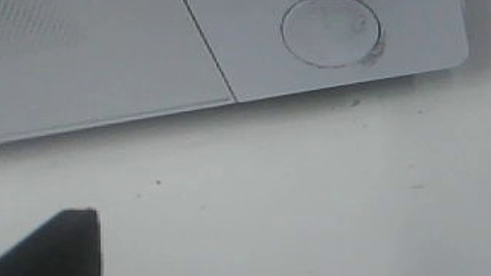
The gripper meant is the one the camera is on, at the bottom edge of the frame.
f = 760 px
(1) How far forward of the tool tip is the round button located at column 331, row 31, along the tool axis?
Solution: 0.156 m
